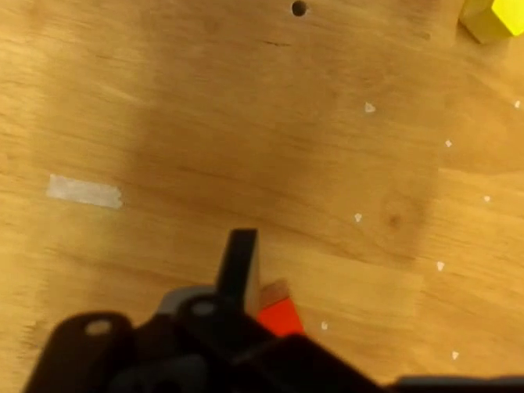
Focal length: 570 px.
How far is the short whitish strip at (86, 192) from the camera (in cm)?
32.8
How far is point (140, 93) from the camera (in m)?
0.346
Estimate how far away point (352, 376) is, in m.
0.088
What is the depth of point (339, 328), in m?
0.396
